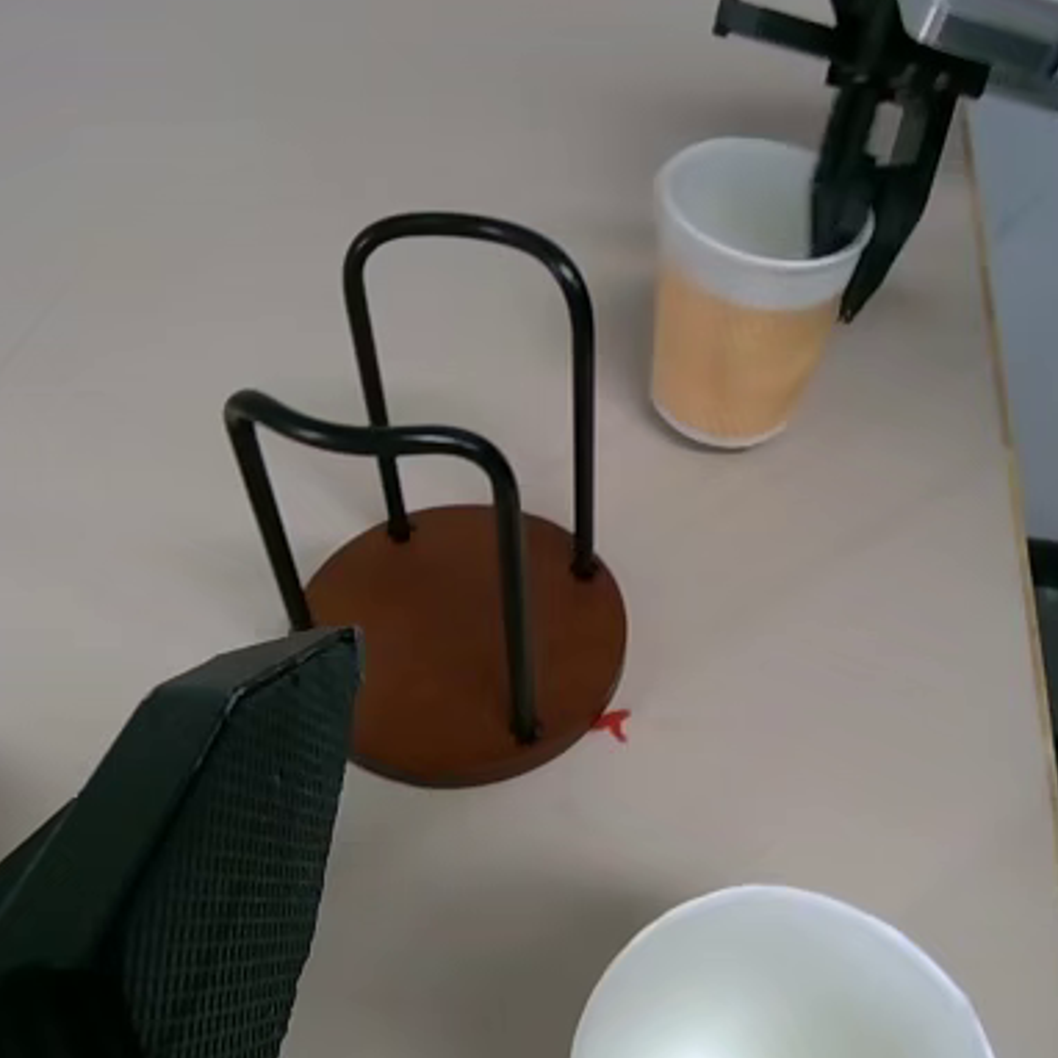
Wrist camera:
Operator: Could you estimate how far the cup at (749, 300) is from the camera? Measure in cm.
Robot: The estimated depth of the cup at (749, 300) from the camera is 35.2 cm.
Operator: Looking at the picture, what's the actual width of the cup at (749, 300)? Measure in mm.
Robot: The cup at (749, 300) is approximately 61 mm in width.
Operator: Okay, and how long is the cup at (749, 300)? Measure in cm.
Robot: The estimate for the length of the cup at (749, 300) is 10.3 cm.
